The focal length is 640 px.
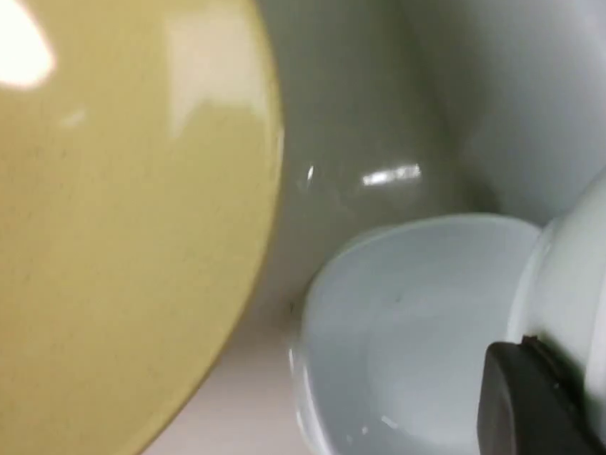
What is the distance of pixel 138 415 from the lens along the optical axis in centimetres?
16.8

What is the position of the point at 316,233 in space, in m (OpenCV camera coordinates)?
(0.007, 0.003, 0.358)

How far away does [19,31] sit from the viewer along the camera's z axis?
0.219 metres

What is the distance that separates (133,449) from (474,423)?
170mm

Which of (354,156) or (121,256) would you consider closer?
(121,256)

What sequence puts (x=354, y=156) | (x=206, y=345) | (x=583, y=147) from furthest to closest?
1. (x=354, y=156)
2. (x=583, y=147)
3. (x=206, y=345)

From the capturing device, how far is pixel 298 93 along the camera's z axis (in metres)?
0.370

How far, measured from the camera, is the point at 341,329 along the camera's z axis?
10.92 inches

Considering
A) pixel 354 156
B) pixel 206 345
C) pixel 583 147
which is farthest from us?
pixel 354 156

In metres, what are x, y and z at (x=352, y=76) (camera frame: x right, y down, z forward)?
(0.029, -0.087, 0.373)

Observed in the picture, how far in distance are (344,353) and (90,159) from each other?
133 mm

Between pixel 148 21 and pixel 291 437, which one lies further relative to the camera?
pixel 291 437

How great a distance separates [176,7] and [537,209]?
0.623ft

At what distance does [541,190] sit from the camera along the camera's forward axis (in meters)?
0.291

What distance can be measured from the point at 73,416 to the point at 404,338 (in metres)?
0.154

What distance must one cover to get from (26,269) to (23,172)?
0.034 metres

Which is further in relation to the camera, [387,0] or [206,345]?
[387,0]

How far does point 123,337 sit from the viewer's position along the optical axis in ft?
0.625

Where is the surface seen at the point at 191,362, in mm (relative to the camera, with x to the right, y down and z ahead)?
(-29, 35, 170)

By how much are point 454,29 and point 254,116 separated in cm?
17.7

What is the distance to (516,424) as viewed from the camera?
3.49 inches

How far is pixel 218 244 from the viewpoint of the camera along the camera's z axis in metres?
0.183

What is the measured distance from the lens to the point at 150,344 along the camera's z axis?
0.183 metres
